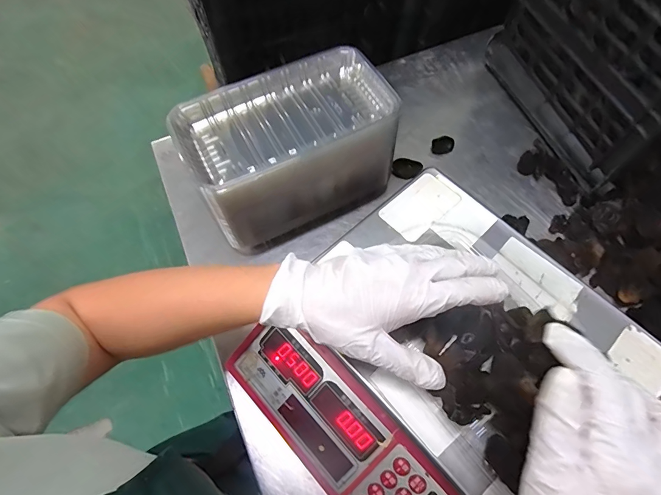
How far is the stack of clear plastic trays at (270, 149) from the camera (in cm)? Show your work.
Edges: (199, 185), (399, 96)
Real span ≈ 27.9 cm
Apparent span = √((399 − 199)² + (185 − 96)²) = 219 px
Focal length ≈ 390 px
Depth = focal length × real span / apparent span = 390 × 27.9 / 219 = 49.7 cm
